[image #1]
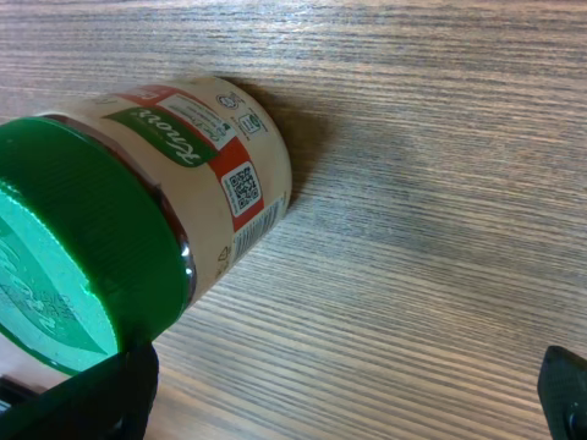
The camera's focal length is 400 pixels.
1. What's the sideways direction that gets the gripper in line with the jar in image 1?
Left.
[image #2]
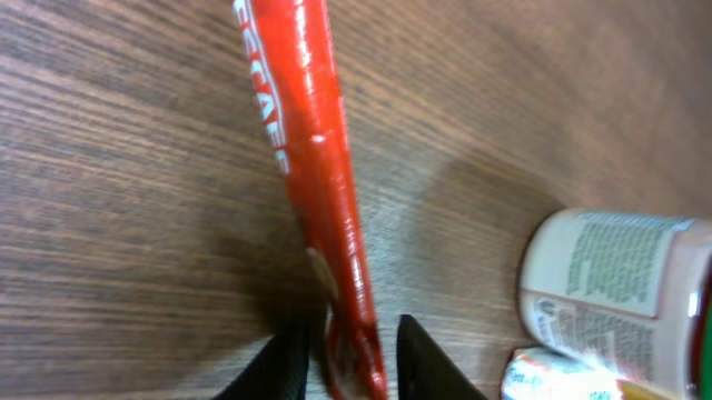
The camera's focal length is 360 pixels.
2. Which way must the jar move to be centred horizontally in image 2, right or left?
Left.
